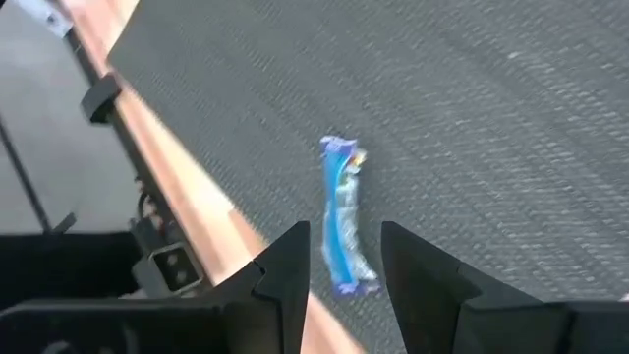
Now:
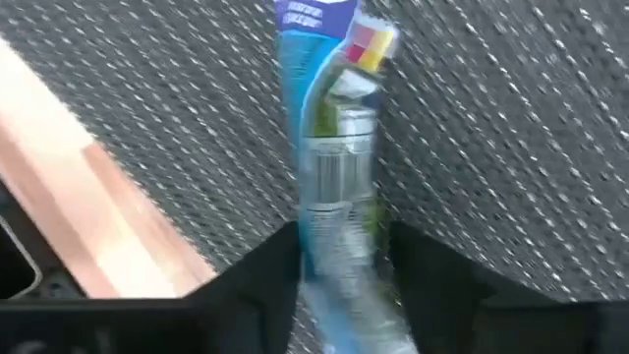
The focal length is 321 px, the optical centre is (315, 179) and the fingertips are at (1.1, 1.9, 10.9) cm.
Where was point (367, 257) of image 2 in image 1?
[355, 231]
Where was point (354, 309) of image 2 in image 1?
[351, 252]
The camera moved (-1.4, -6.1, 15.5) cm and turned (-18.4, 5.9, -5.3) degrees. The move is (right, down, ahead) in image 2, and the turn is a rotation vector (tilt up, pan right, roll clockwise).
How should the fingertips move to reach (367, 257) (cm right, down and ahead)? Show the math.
Same point in image 1: (355, 231)
Lens distortion: small
Corrected for the turn = (355, 231) rotated by (18.4, -5.9, 5.3) degrees = (321, 129)
Parallax in y = 129 - 257 = -128 px
Pixels from centre = 129 - 179 = -50 px
Depth = (focal length * move down - pixels from centre * move ahead) / parallax = (321 * (-6.1) - (-50) * 15.5) / (-128) = (-1958.1 - (-775)) / (-128) = -1183.1 / (-128) = 9.2 cm
Right of the camera = (x - centre x) * depth / focal length = (367 - 315) * 9.2 / 321 = 1.5 cm
Down from the camera = (y - centre y) * depth / focal length = (257 - 179) * 9.2 / 321 = 2.2 cm
From the fingertips = (right, down, depth) - fingertips = (1.5, 2.2, 9.2) - (1.1, 1.9, 10.9) = (0.4, 0.3, -1.7) cm
If I closed now, would that point be between the fingertips? yes
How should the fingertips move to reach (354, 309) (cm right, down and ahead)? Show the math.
Same point in image 1: (351, 252)
Lens distortion: small
Corrected for the turn = (351, 252) rotated by (18.4, -5.9, 5.3) degrees = (315, 149)
Parallax in y = 149 - 309 = -160 px
Pixels from centre = 149 - 179 = -30 px
Depth = (focal length * move down - pixels from centre * move ahead) / parallax = (321 * (-6.1) - (-30) * 15.5) / (-160) = (-1958.1 - (-465)) / (-160) = -1493.1 / (-160) = 9.3 cm
Right of the camera = (x - centre x) * depth / focal length = (354 - 315) * 9.3 / 321 = 1.1 cm
Down from the camera = (y - centre y) * depth / focal length = (309 - 179) * 9.3 / 321 = 3.8 cm
From the fingertips = (right, down, depth) - fingertips = (1.1, 3.8, 9.3) - (1.1, 1.9, 10.9) = (0.0, 1.9, -1.6) cm
If I closed now, would that point be between the fingertips? maybe
